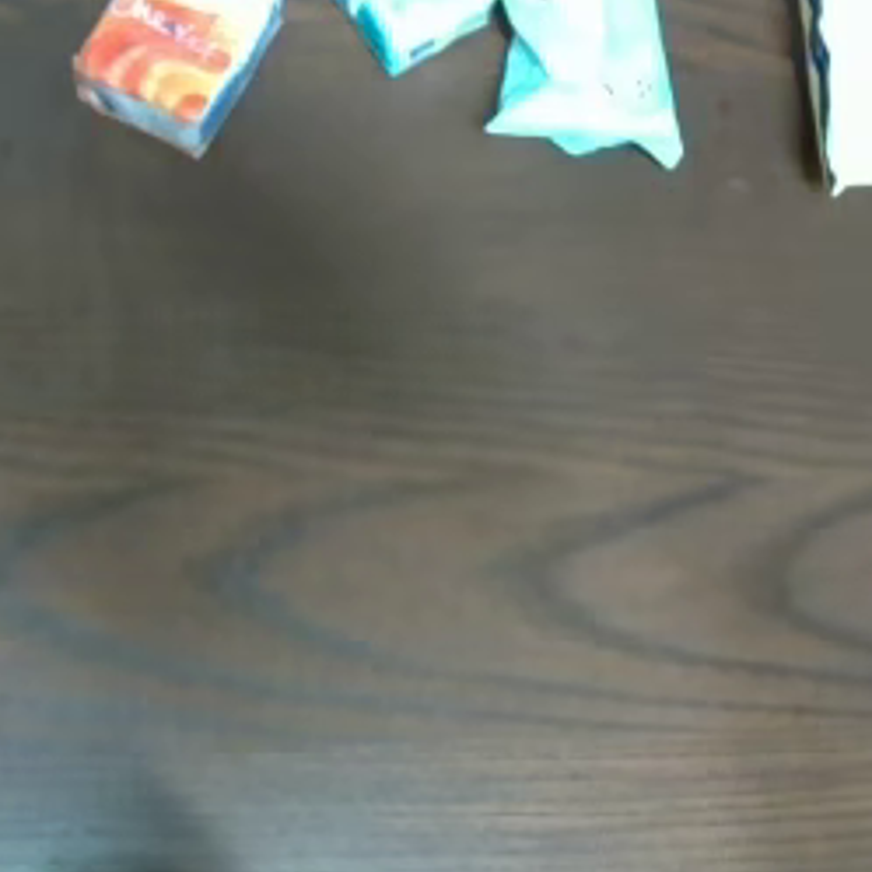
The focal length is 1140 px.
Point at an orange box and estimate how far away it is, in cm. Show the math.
Location: (187, 26)
Edges: (113, 1), (248, 82)
Size in the image = √((248 - 113)² + (82 - 1)²) = 157 px
Actual size ≈ 5.6 cm
Distance from the camera = focal length × actual size / size in the image = 1140 × 5.6 / 157 = 40.7 cm
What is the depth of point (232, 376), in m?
0.422
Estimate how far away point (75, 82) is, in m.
0.435
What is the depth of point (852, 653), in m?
0.445
